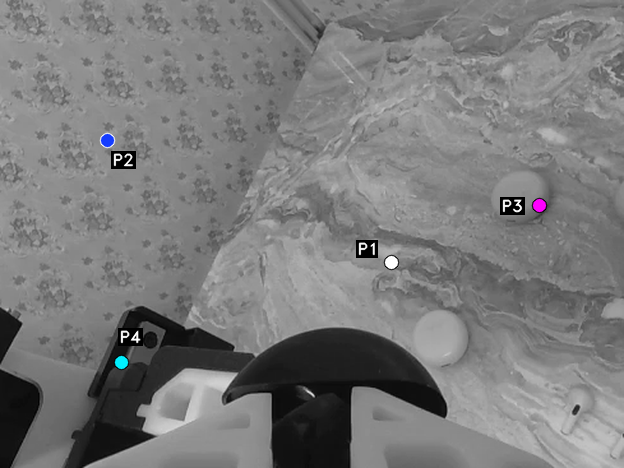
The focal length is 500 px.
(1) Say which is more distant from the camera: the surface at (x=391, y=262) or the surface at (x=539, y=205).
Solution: the surface at (x=391, y=262)
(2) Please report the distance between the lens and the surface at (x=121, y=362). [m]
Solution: 0.174 meters
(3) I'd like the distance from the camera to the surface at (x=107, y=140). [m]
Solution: 0.683 meters
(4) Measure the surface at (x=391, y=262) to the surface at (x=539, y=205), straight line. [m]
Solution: 0.156 meters
